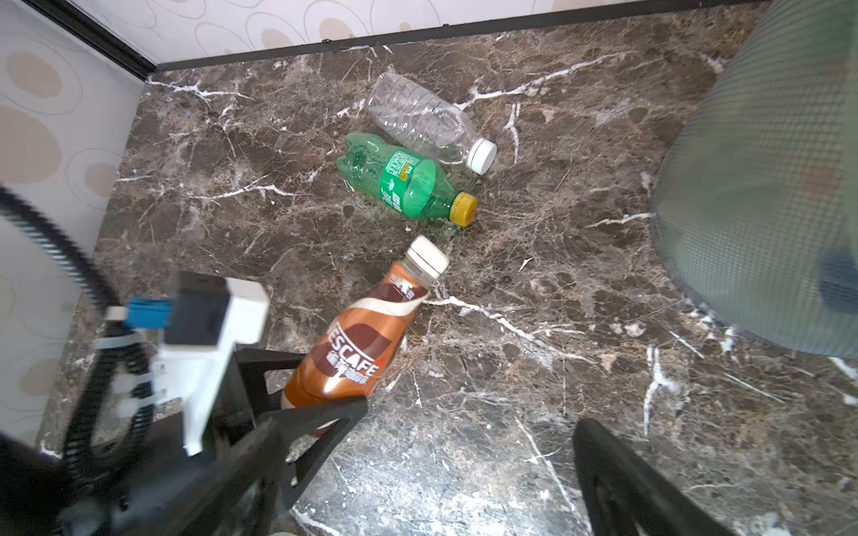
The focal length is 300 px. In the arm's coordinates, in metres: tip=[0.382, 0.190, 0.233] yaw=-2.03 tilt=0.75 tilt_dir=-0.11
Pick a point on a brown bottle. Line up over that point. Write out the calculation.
Brown bottle: at (354, 342)
Where the gripper would land: (491, 370)
Offset right in the picture ~ -0.087 m
Offset up in the picture ~ 0.026 m
Picture right, in the arm's axes = (cos(yaw), sin(yaw)) = (cos(-2.03), sin(-2.03)) = (-0.443, -0.896)
Picture up, in the arm's axes = (-sin(yaw), cos(yaw)) = (0.896, -0.443)
Move = offset right * picture right + offset up * picture up = -0.087 * (-0.443, -0.896) + 0.026 * (0.896, -0.443) = (0.062, 0.066) m
Target = tip + move = (0.382, 0.190) + (0.062, 0.066) = (0.444, 0.256) m
Length of the move = sqrt(0.062**2 + 0.066**2) = 0.091 m
Already lined up (within 0.02 m)? 0.091 >= 0.02, so no
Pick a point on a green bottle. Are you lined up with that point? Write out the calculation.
Green bottle: at (407, 184)
Where the gripper would land: (491, 370)
Offset right in the picture ~ -0.066 m
Offset up in the picture ~ 0.167 m
Picture right, in the arm's axes = (cos(yaw), sin(yaw)) = (cos(-2.03), sin(-2.03)) = (-0.443, -0.896)
Picture up, in the arm's axes = (-sin(yaw), cos(yaw)) = (0.896, -0.443)
Move = offset right * picture right + offset up * picture up = -0.066 * (-0.443, -0.896) + 0.167 * (0.896, -0.443) = (0.179, -0.015) m
Target = tip + move = (0.382, 0.190) + (0.179, -0.015) = (0.561, 0.175) m
Length of the move = sqrt(0.179**2 + (-0.015)**2) = 0.180 m
Lined up (within 0.02 m)? 0.180 >= 0.02, so no
